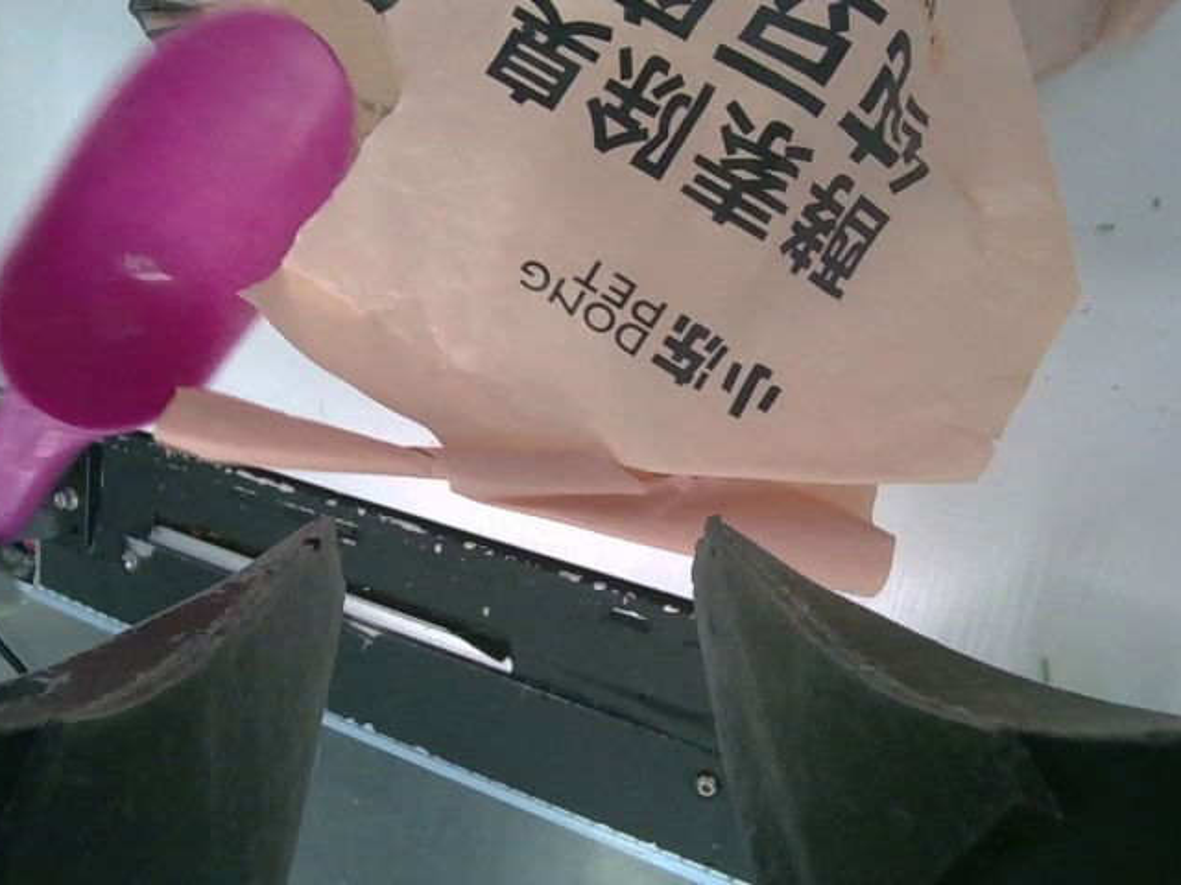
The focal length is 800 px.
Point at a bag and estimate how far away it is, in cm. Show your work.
Pixel: (679, 262)
Edge pixels: (348, 177), (1060, 326)
Size in pixels = √((1060 − 348)² + (326 − 177)²) = 727 px
Real size ≈ 16.8 cm
Depth = focal length × real size / size in pixels = 800 × 16.8 / 727 = 18.5 cm
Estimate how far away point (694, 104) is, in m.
0.167
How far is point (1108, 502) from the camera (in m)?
0.287
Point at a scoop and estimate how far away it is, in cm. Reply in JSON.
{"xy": [207, 165], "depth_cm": 19.2}
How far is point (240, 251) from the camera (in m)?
0.206
